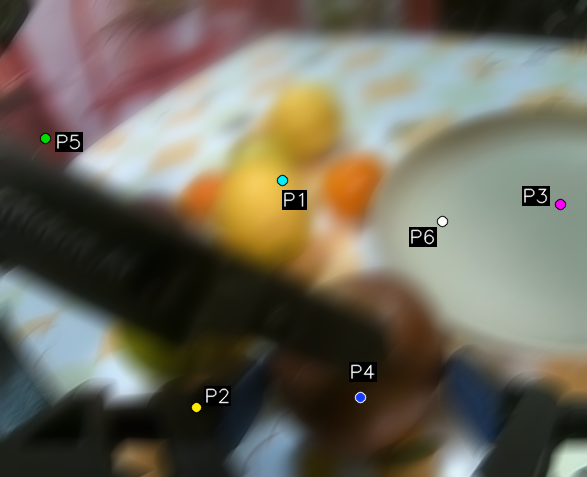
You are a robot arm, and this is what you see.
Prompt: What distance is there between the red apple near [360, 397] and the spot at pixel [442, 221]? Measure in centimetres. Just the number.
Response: 14.8

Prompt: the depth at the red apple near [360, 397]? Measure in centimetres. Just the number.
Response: 11.8

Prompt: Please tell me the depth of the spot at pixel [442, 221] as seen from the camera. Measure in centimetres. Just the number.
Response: 24.1

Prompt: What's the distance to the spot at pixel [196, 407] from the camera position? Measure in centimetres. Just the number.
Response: 8.6

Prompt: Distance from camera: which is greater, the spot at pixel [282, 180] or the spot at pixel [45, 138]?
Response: spot at pixel [45, 138]

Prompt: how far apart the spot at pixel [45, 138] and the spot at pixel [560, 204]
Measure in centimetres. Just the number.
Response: 102.9

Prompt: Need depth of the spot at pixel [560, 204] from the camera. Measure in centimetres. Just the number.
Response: 21.9

